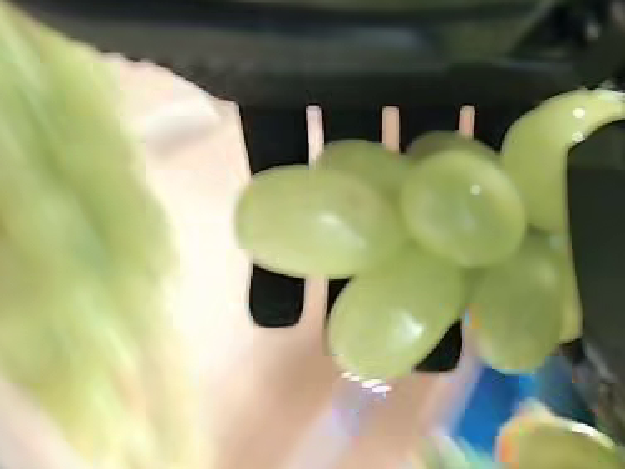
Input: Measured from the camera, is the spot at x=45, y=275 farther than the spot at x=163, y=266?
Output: no
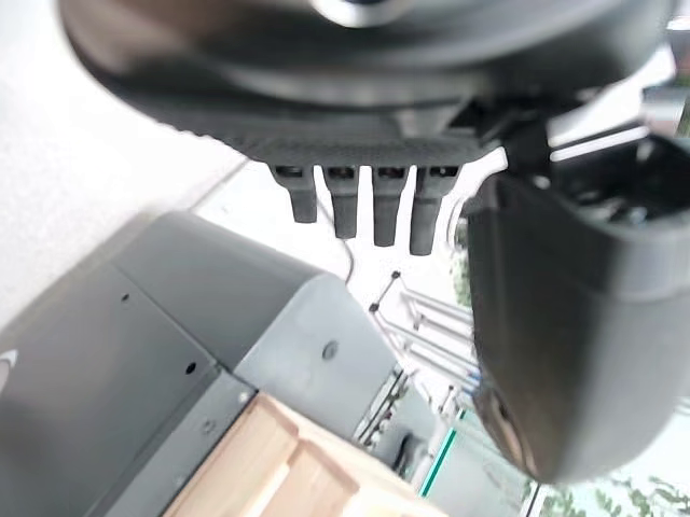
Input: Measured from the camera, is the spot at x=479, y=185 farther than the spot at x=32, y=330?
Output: no
